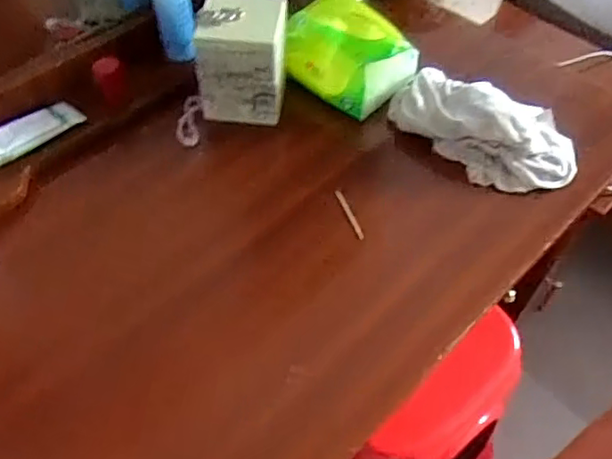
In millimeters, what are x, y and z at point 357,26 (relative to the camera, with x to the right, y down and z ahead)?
(55, -217, 624)

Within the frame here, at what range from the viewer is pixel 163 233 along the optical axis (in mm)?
554

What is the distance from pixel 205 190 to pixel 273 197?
0.068m

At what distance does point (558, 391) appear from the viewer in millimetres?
1511

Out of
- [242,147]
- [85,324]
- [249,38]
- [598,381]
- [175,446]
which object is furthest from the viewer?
[598,381]

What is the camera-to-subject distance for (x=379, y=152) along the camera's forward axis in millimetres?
625

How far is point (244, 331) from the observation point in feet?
1.629

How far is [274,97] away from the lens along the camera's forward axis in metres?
0.606

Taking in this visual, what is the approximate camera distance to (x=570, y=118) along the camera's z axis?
0.646 metres

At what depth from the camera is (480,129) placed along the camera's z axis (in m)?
0.585

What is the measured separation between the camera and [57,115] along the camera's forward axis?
0.599 metres

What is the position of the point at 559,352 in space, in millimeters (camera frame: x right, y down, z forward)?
(624, 302, 1491)

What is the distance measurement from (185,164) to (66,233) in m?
0.136

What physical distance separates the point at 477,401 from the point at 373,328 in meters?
0.365

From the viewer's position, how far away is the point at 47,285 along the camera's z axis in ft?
1.670

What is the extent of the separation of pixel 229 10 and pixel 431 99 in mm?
225

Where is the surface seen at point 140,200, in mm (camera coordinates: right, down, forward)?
(-162, -28, 567)

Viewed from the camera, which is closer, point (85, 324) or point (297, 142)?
point (85, 324)

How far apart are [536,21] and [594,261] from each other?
623 millimetres

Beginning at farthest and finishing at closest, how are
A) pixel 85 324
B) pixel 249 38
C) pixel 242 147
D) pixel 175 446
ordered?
pixel 242 147
pixel 249 38
pixel 85 324
pixel 175 446

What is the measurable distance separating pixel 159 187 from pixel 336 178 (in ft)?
0.585

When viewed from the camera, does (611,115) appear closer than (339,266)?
No

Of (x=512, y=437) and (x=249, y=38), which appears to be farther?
(x=512, y=437)
